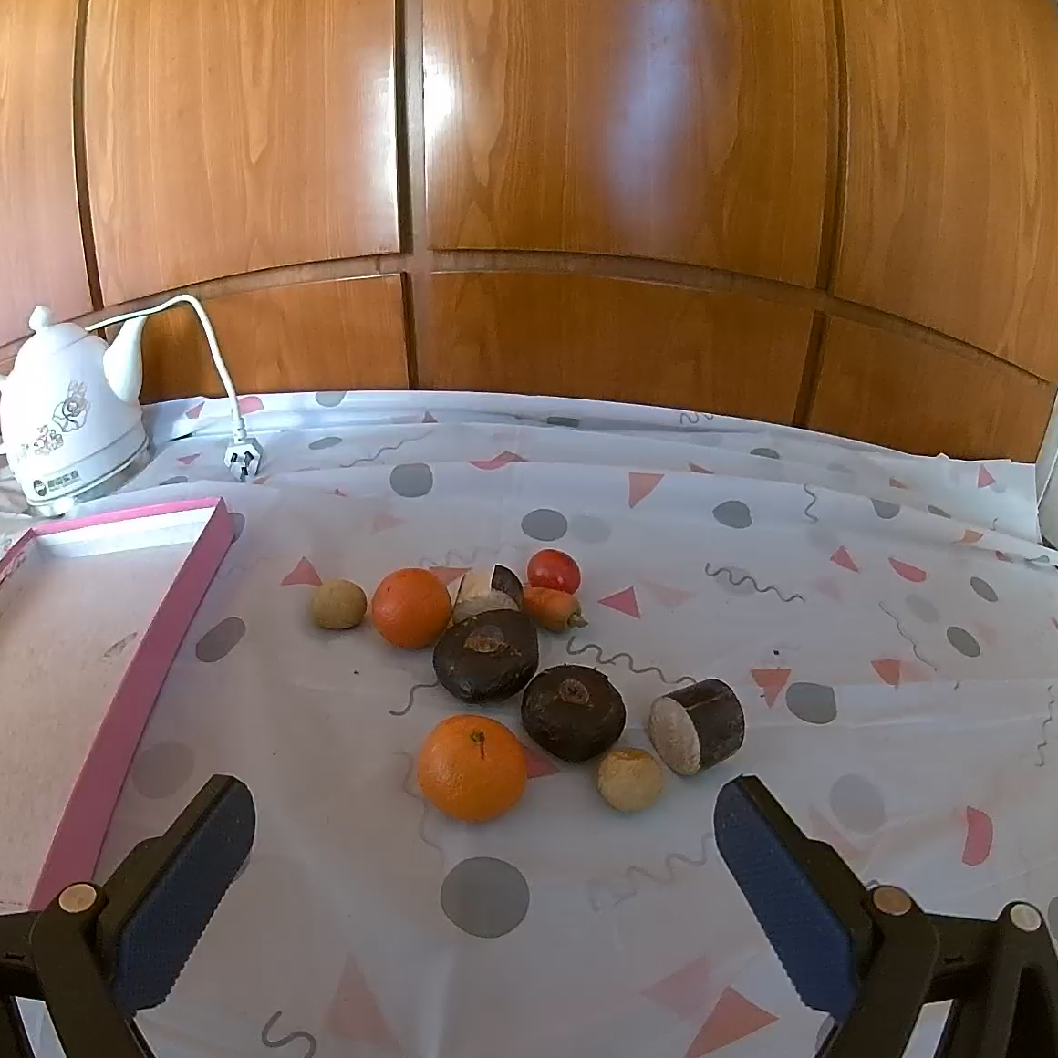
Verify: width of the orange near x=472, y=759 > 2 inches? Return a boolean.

False

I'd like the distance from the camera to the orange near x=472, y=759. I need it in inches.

Around 7.6 inches

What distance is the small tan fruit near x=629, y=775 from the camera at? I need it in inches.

Around 7.8 inches

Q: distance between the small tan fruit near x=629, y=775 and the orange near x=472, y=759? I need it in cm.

Around 5.9 centimeters

